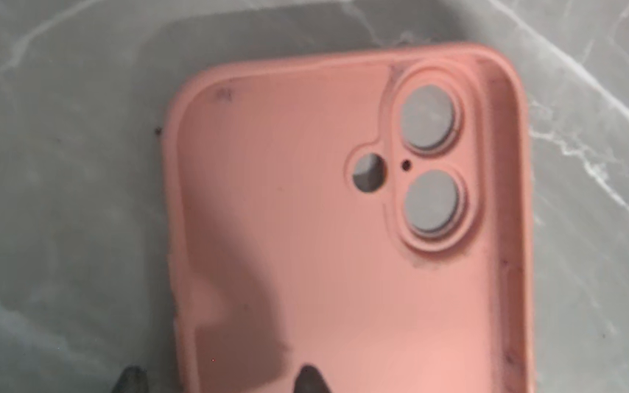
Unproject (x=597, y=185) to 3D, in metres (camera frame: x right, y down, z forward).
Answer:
(0.066, -0.004, 0.134)

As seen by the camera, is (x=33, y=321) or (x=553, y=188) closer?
(x=33, y=321)

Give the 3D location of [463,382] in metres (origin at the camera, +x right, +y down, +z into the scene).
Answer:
(0.031, 0.037, 0.124)

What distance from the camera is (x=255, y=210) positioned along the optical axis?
0.10 meters

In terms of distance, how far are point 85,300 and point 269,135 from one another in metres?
0.04

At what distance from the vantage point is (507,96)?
107 millimetres

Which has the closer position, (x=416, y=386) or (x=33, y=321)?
(x=33, y=321)

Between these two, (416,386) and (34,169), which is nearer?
(34,169)

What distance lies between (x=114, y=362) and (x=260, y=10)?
0.07 meters

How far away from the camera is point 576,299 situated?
0.452 feet

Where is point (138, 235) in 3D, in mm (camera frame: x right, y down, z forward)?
(-33, 7, 90)

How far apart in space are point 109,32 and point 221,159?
3.0 cm

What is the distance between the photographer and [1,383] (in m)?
0.08

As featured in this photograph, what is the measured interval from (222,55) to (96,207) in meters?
0.04

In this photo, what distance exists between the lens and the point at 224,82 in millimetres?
87

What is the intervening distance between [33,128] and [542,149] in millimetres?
110

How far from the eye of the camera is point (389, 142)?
10.3 cm

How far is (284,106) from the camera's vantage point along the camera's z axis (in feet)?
0.30

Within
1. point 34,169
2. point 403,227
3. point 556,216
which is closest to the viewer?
point 34,169

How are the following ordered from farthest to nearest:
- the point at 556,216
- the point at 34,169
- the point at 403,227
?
the point at 556,216 → the point at 403,227 → the point at 34,169

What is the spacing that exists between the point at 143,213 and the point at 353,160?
42mm

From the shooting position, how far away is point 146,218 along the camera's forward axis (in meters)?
0.09

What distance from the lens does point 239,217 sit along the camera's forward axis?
0.09 metres
